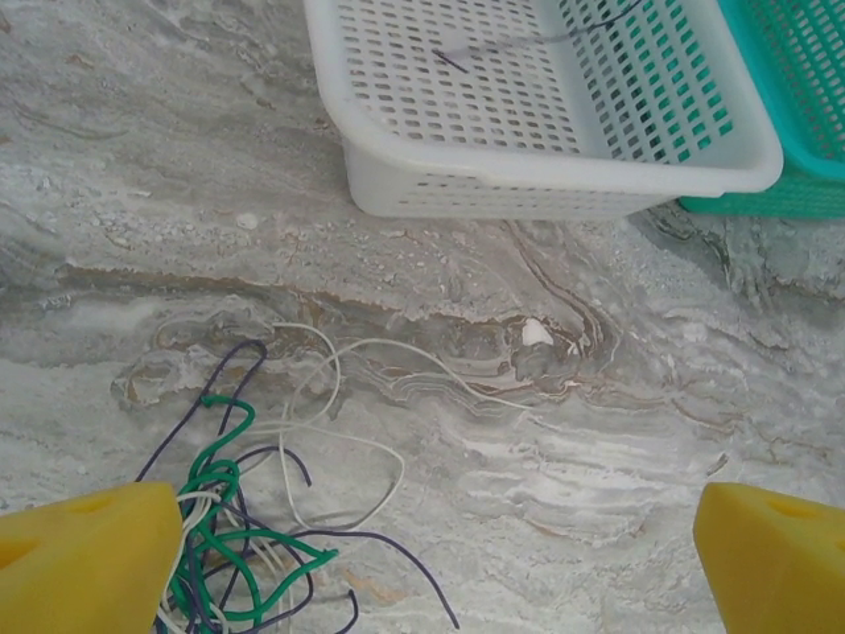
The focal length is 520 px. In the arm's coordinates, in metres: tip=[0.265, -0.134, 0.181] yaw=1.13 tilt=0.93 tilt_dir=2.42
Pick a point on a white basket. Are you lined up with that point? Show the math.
White basket: pixel (631, 115)
Where the gripper would land if it went straight down: (312, 538)
Offset right in the picture ~ 0.192 m
Offset up in the picture ~ 0.277 m
Picture right, in the arm's axes = (cos(yaw), sin(yaw)) = (cos(1.13), sin(1.13)) = (0.427, 0.904)
Picture up, in the arm's axes = (-sin(yaw), cos(yaw)) = (-0.904, 0.427)
Move = offset right * picture right + offset up * picture up = 0.192 * (0.427, 0.904) + 0.277 * (-0.904, 0.427) = (-0.168, 0.292) m
Target = tip + move = (0.265, -0.134) + (-0.168, 0.292) = (0.097, 0.158) m
Distance to move = sqrt((-0.168)**2 + 0.292**2) = 0.337 m
Lined up (within 0.02 m)? 0.337 >= 0.02, so no
